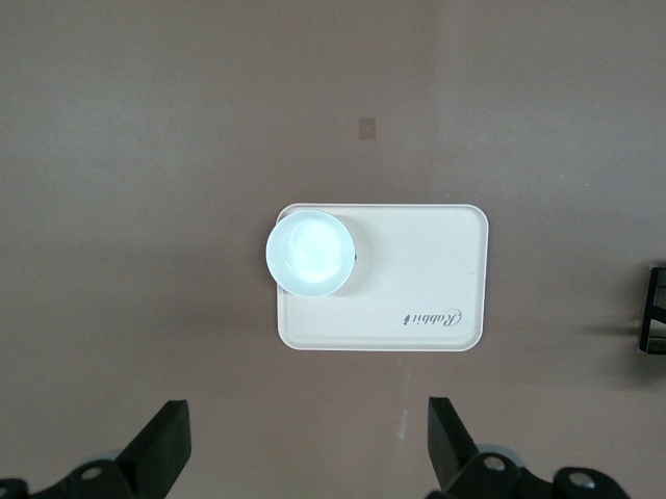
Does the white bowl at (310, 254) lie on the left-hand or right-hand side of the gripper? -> Should be left.
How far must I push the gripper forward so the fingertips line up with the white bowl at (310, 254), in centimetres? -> It's 41.8 cm.
